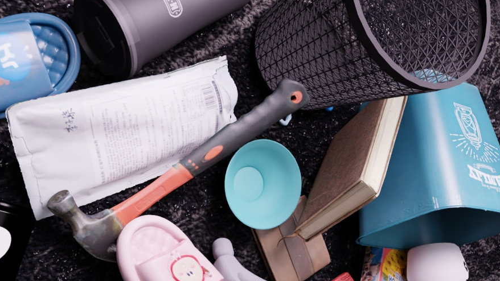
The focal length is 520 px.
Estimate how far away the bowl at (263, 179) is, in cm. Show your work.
Edge pixels: (263, 139), (263, 230)
Physical size across the view: about 12.6 cm
Apparent size = 230 - 139 = 91 px
Distance = focal length * physical size / apparent size = 520 * 12.6 / 91 = 72.0 cm
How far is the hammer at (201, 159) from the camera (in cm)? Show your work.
Edge pixels: (57, 217), (307, 92)
Physical size across the view: about 34.0 cm
Apparent size = sqrt((307 - 57)^2 + (217 - 92)^2) = 280 px
Distance = focal length * physical size / apparent size = 520 * 34.0 / 280 = 63.1 cm
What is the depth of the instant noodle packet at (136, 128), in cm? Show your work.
Edge pixels: (17, 161), (238, 96)
Physical size across the view: about 27.5 cm
Apparent size = sqrt((238 - 17)^2 + (161 - 96)^2) = 230 px
Distance = focal length * physical size / apparent size = 520 * 27.5 / 230 = 62.2 cm
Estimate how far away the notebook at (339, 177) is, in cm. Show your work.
Edge pixels: (376, 100), (310, 240)
Physical size across the view: about 21.3 cm
Apparent size = sqrt((376 - 310)^2 + (240 - 100)^2) = 155 px
Distance = focal length * physical size / apparent size = 520 * 21.3 / 155 = 71.5 cm
